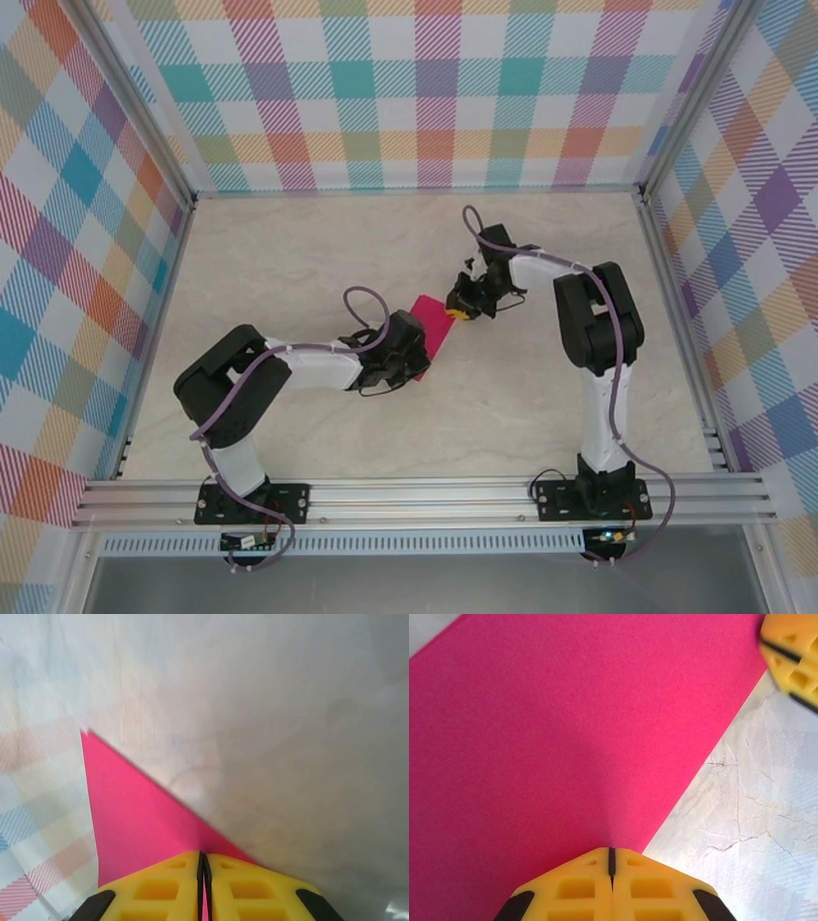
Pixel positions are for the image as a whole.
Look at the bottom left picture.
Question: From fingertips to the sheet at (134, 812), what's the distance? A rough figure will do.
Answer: 0.04 meters

